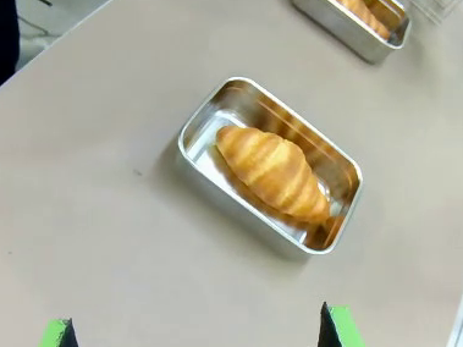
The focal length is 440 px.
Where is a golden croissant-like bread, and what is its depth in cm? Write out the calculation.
Position in the image: (266, 161)
Edge pixels: (231, 126), (325, 219)
Span in pixels = sqrt((325 - 231)^2 + (219 - 126)^2) = 132 px
True span: about 13.9 cm
Distance from the camera = focal length * true span / span in pixels = 440 * 13.9 / 132 = 46.3 cm
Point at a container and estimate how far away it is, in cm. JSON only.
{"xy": [240, 102], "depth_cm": 46.5}
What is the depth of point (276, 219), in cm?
45.7
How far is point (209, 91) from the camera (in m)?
0.50
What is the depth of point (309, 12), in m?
0.59
